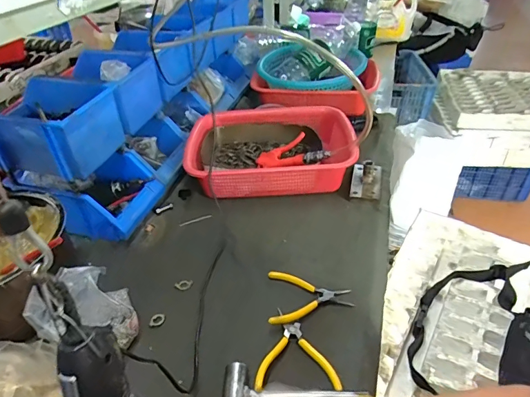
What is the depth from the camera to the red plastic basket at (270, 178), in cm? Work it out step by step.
Opposite edges: (183, 156), (359, 147)
Real span across the view ≈ 39.6 cm
Span in pixels = √((359 − 183)² + (156 − 147)²) = 176 px
Focal length ≈ 390 px
Depth = focal length × real span ÷ span in pixels = 390 × 39.6 ÷ 176 = 87.8 cm
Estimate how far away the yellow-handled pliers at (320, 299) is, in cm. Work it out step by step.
Opposite edges: (268, 273), (354, 306)
Real span across the view ≈ 14.4 cm
Span in pixels = √((354 − 268)² + (306 − 273)²) = 92 px
Depth = focal length × real span ÷ span in pixels = 390 × 14.4 ÷ 92 = 61.0 cm
